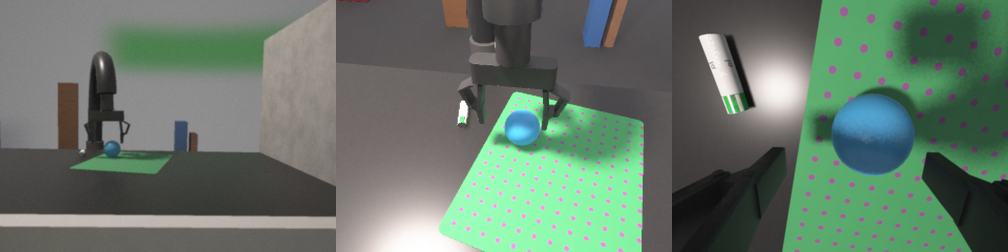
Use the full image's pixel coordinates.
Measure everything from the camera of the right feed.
> Work out how far the ball near <872, 134> is from the camera's viewpoint.
A) 5 cm B) 11 cm C) 23 cm D) 50 cm
B)
> Is the gap between the camera and the battery near <724, 72> smaller than 8.7 cm?
A) Yes B) No
B)
> What distance separates the battery near <724, 72> from the ball near <872, 134>?
A) 24 cm B) 8 cm C) 13 cm D) 42 cm
C)
> Is point <833, 200> more distant from the camera than 8 cm?
A) Yes B) No
A)
